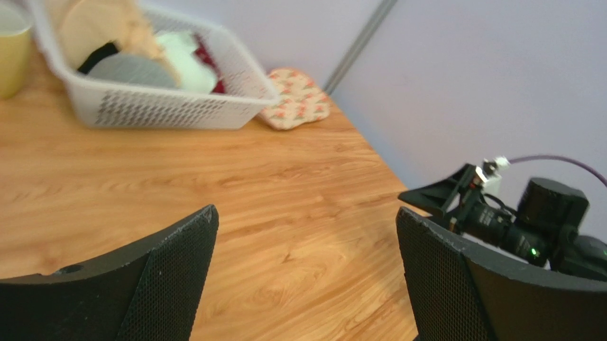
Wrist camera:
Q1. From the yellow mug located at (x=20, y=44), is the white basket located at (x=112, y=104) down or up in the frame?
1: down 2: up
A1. 1: down

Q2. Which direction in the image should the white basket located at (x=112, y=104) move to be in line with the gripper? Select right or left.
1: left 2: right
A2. 2: right

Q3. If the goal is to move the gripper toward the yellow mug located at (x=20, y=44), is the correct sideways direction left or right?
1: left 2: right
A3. 1: left

